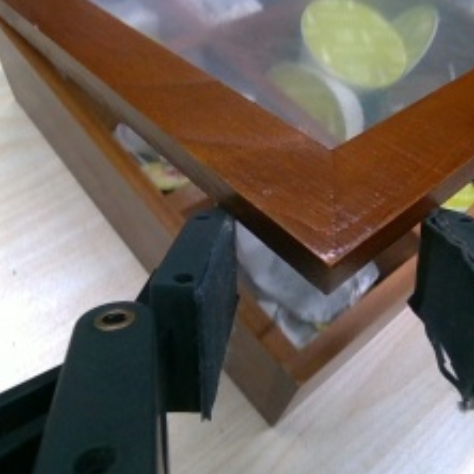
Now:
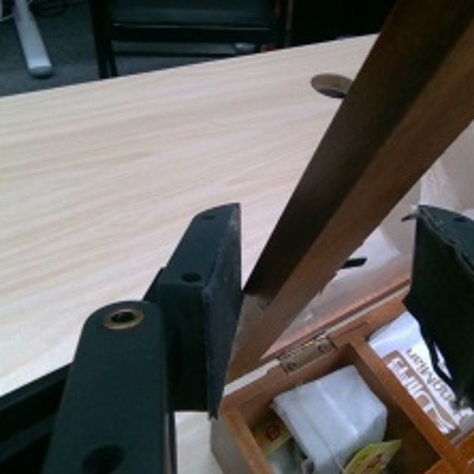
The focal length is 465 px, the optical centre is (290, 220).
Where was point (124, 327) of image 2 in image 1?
on the gripper
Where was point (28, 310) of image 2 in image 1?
out of view
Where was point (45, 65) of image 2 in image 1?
out of view
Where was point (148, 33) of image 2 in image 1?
out of view
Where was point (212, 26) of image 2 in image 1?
out of view
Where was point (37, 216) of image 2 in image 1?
out of view
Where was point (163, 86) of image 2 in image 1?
out of view
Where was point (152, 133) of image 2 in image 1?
out of view
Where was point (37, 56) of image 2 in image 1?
out of view
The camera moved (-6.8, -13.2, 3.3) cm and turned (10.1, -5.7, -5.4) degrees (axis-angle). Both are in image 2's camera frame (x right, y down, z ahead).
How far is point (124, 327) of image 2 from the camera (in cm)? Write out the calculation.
Match in image 1: it moves with the camera, so can't triangulate
Depth ≈ 6.6 cm
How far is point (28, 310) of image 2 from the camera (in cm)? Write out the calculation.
Match in image 1: out of view, so can't triangulate
Depth ≈ 24.3 cm
